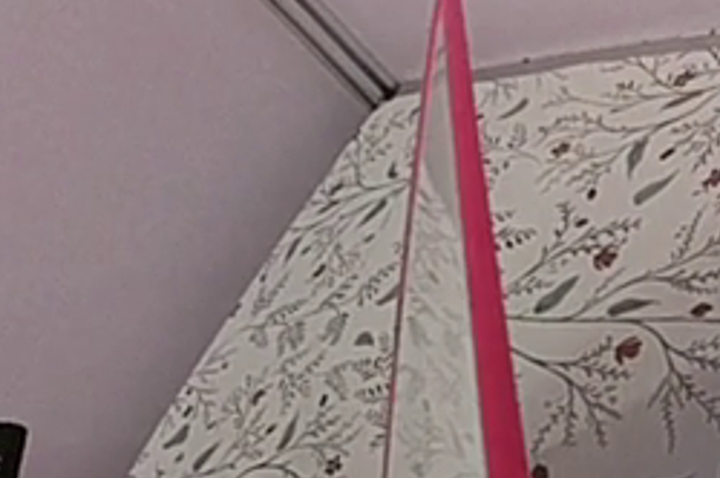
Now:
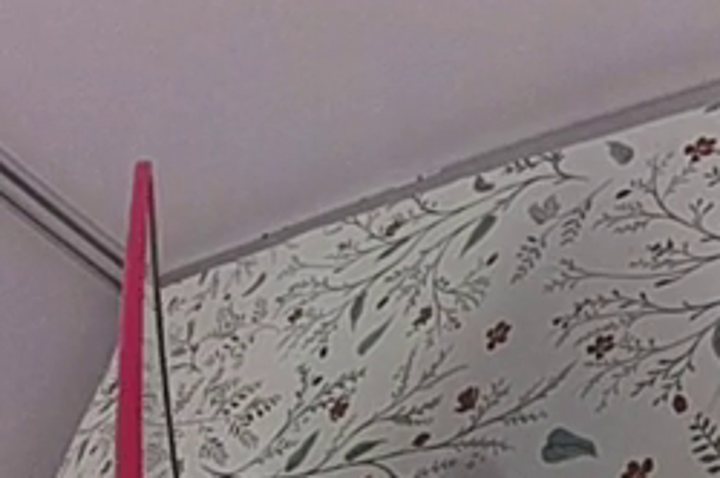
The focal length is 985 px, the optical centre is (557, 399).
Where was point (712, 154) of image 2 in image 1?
out of view
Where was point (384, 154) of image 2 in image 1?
out of view
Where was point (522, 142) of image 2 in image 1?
out of view
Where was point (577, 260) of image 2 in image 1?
out of view
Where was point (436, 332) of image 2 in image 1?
out of view
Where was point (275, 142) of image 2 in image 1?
out of view
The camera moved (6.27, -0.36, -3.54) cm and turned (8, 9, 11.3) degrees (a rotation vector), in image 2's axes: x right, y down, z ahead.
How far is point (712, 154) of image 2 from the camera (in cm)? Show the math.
In image 1: out of view, so can't triangulate
Depth ≈ 49.8 cm
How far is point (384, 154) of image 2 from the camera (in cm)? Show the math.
In image 1: out of view, so can't triangulate
Depth ≈ 67.6 cm
